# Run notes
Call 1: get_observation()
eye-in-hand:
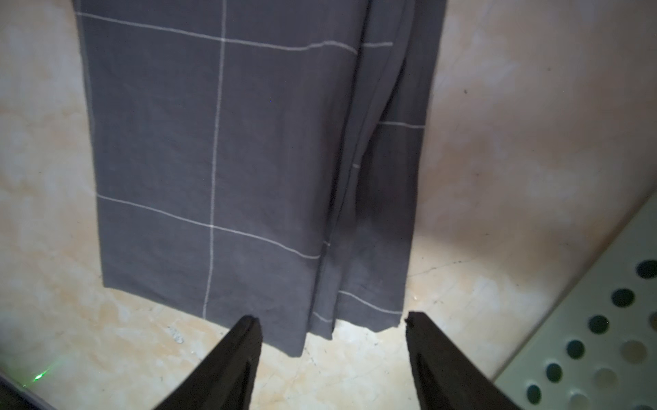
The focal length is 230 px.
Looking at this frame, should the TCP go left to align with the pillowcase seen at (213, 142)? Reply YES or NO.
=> YES
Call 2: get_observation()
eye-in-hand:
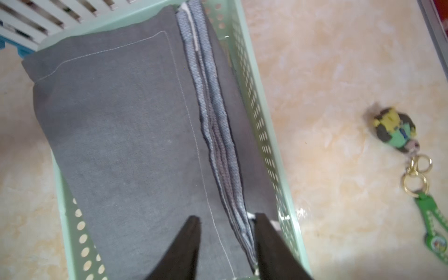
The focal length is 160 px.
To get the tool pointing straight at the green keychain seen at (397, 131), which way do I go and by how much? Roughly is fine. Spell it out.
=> right: twenty-two centimetres, then up: one centimetre
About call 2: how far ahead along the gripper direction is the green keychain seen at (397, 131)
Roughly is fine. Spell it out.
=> twelve centimetres
